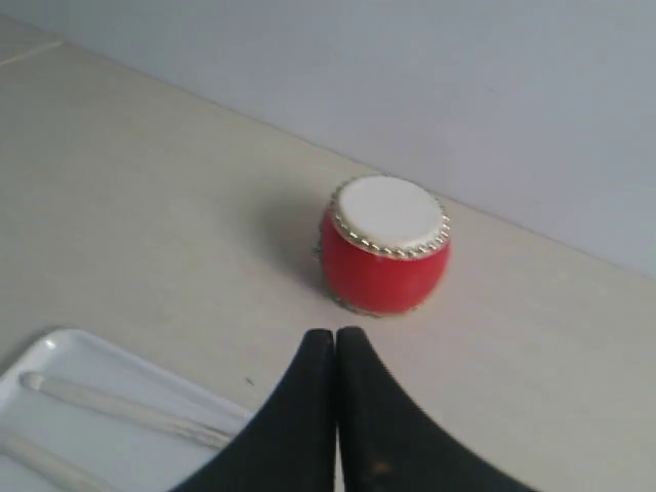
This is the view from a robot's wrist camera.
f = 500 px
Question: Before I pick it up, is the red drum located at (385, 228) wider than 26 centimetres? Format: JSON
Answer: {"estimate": false}

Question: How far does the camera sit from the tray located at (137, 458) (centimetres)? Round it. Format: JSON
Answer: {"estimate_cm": 40}

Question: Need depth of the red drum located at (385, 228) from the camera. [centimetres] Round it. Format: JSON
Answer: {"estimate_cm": 48}

